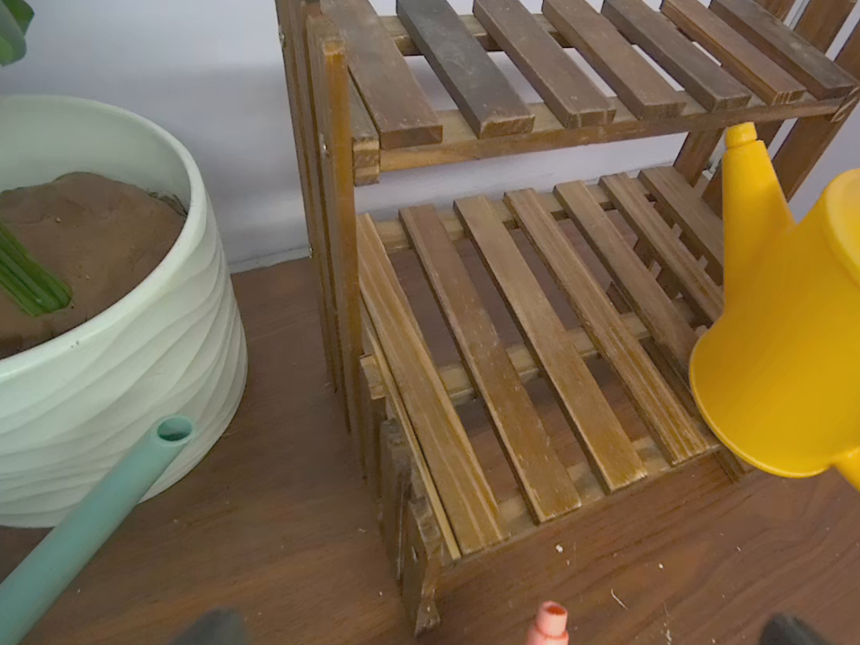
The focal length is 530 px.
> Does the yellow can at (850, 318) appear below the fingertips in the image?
No.
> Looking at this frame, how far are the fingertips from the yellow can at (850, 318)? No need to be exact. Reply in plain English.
Something like 8 inches.
